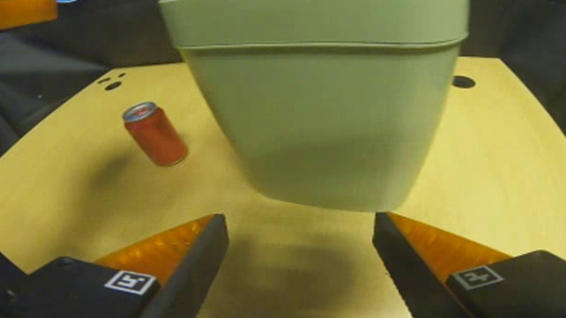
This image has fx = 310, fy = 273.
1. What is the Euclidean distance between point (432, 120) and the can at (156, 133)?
That's roughly 14.3 inches.
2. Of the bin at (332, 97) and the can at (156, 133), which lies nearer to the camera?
The bin is the nearer one.
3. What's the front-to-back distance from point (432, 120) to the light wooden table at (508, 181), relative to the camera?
Close to 4.2 inches.
